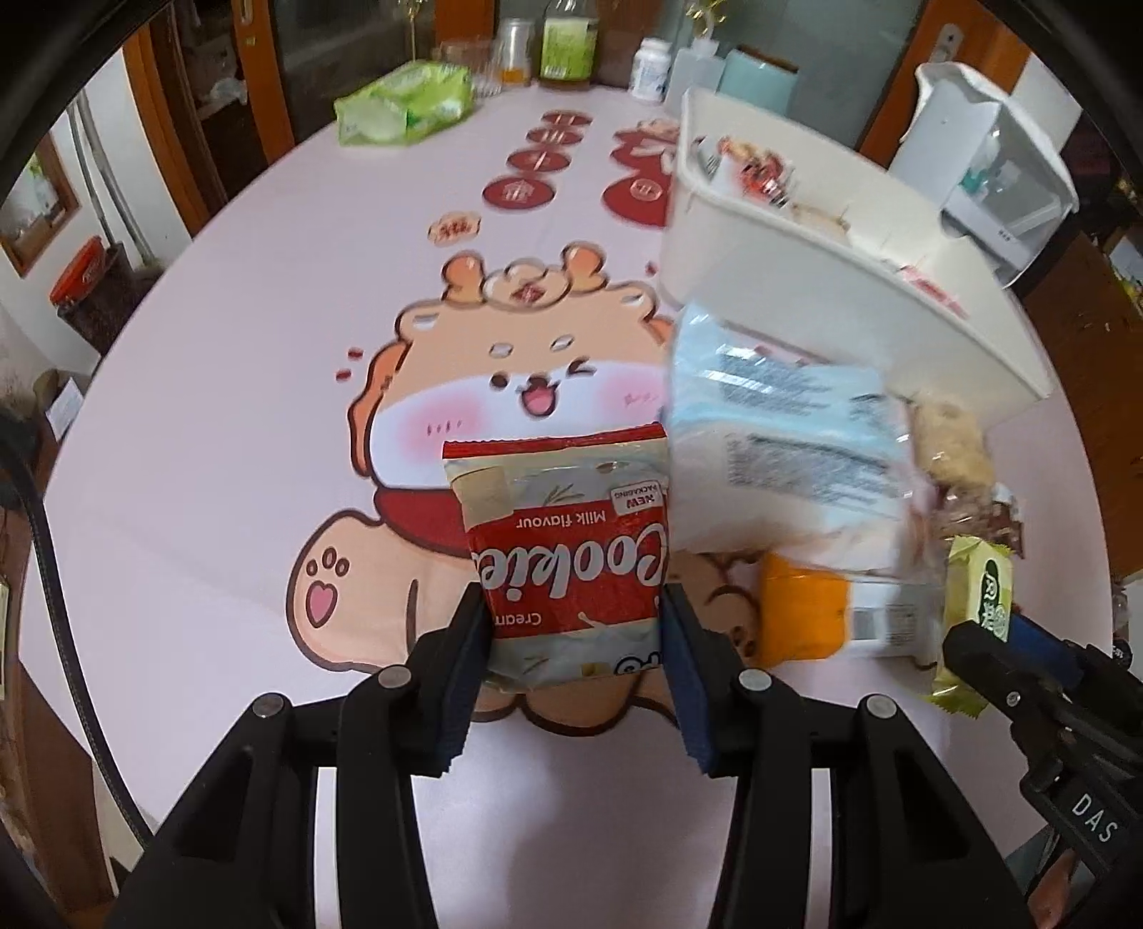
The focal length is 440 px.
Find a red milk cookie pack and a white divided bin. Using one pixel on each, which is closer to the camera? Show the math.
Red milk cookie pack: at (565, 520), depth: about 10.0 cm
White divided bin: at (759, 269), depth: about 19.0 cm
Comparison: 10.0 < 19.0
Answer: red milk cookie pack
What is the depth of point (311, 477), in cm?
17.7
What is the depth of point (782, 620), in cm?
15.8
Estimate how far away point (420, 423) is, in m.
0.193
